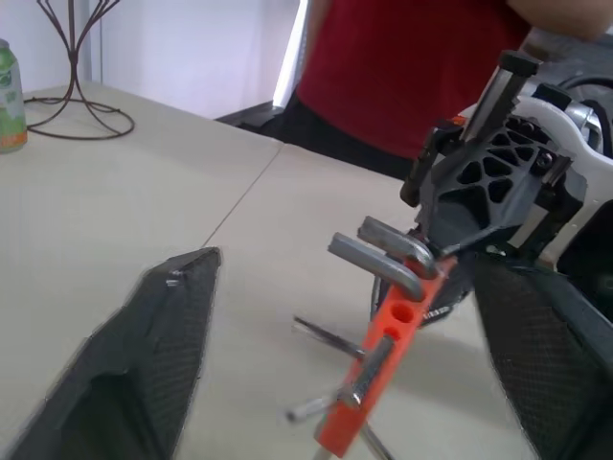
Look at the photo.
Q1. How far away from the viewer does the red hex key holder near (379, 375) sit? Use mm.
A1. 86

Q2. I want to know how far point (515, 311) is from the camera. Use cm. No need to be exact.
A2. 8

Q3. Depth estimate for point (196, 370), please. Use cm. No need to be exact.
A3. 8

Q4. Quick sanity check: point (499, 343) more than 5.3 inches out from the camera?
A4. no

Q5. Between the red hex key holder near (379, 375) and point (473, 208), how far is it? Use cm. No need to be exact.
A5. 5

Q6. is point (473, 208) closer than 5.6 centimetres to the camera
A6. no

